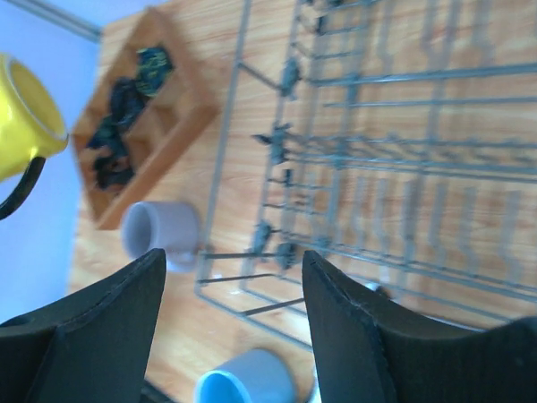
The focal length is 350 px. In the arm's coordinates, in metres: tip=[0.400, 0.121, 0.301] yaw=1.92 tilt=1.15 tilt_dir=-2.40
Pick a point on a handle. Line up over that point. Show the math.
Handle: at (19, 194)
Spot straight below the gripper: (414, 259)
Offset right in the image ≈ -0.194 m
Offset up in the image ≈ 0.046 m
Image right, in the arm's axes = (cos(yaw), sin(yaw)) = (cos(1.92), sin(1.92)) = (-0.342, 0.940)
Image up, in the arm's axes = (-sin(yaw), cos(yaw)) = (-0.940, -0.342)
Move = offset right * image right + offset up * image up = -0.194 * (-0.342, 0.940) + 0.046 * (-0.940, -0.342) = (0.023, -0.198) m
Goal = tip + move = (0.400, 0.121) + (0.023, -0.198) = (0.423, -0.077) m
Length of the move = sqrt(0.023^2 + (-0.198)^2) = 0.199 m
Lined up to begin with (within 0.02 m)? 0.199 >= 0.02, so no
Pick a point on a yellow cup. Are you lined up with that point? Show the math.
Yellow cup: at (14, 127)
Spot straight below the gripper: (414, 259)
Offset right in the image ≈ -0.174 m
Offset up in the image ≈ 0.090 m
Image right, in the arm's axes = (cos(yaw), sin(yaw)) = (cos(1.92), sin(1.92)) = (-0.342, 0.940)
Image up, in the arm's axes = (-sin(yaw), cos(yaw)) = (-0.940, -0.342)
Move = offset right * image right + offset up * image up = -0.174 * (-0.342, 0.940) + 0.090 * (-0.940, -0.342) = (-0.025, -0.194) m
Goal = tip + move = (0.400, 0.121) + (-0.025, -0.194) = (0.375, -0.073) m
Length of the move = sqrt((-0.025)^2 + (-0.194)^2) = 0.196 m
Lined up (within 0.02 m)? 0.196 >= 0.02, so no
